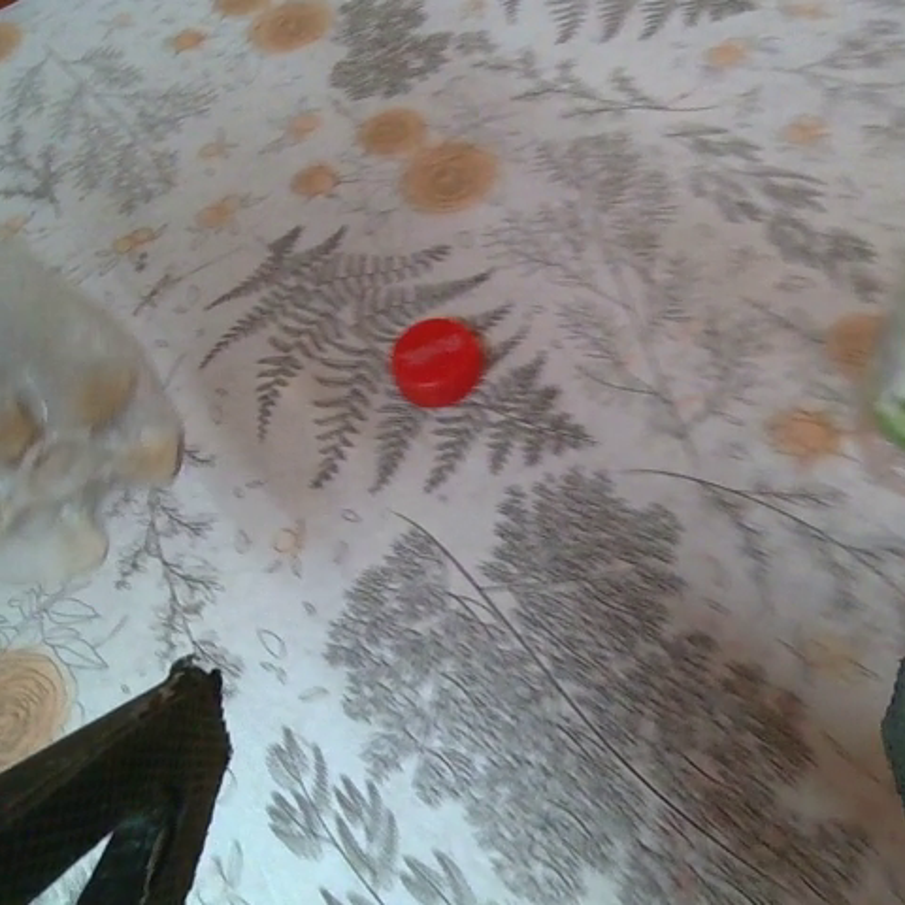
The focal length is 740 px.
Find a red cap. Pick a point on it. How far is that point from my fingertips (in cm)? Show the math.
Where the fingertips would meet: pixel (557, 705), depth ≈ 9.6 cm
Red cap: pixel (436, 353), depth ≈ 24.0 cm
Forward = object depth − fingertip depth = 24.0 − 9.6 = 14.4 cm
Right of the fingertips ≈ -3.6 cm
Down from the fingertips ≈ -6.7 cm
Distance = √(forward² + right² + down²) = √(14.4² + (-3.6)² + (-6.7)²) = 16.3 cm
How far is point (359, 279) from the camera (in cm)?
27.6
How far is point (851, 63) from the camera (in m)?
0.301
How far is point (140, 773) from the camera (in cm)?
7.7
